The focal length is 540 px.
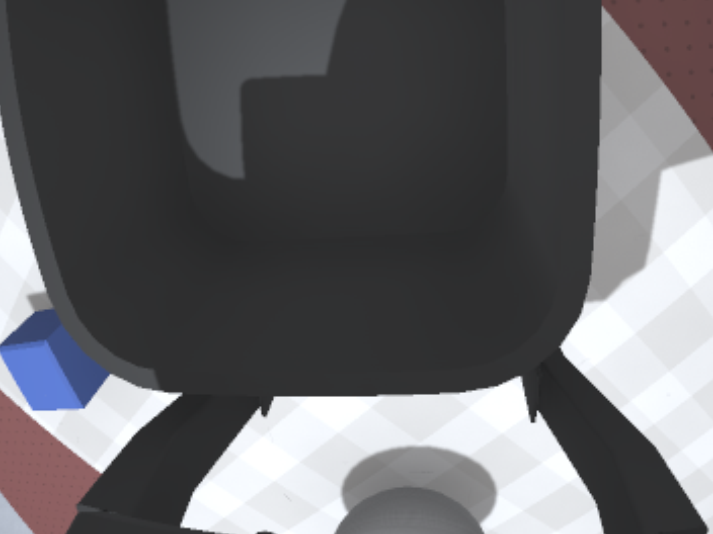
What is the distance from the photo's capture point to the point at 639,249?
16.5 centimetres

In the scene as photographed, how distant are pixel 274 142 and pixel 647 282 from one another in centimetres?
13.4

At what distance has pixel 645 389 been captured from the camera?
0.190m

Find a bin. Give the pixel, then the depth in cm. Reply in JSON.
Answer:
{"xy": [304, 126], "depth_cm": 15.9}

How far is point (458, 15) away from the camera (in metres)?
0.139

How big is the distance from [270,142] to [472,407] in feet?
0.403

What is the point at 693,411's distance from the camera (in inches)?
7.57

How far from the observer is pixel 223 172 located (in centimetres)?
16.9

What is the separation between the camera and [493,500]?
0.737ft

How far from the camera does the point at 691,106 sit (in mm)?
143

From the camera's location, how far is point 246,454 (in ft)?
0.747

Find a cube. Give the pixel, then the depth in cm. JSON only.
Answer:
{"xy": [51, 365], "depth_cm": 18.0}

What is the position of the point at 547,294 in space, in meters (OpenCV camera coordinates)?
(0.037, 0.005, 0.099)

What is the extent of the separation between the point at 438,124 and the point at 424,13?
0.033 meters

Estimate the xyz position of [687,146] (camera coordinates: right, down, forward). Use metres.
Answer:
(0.105, -0.039, 0.147)
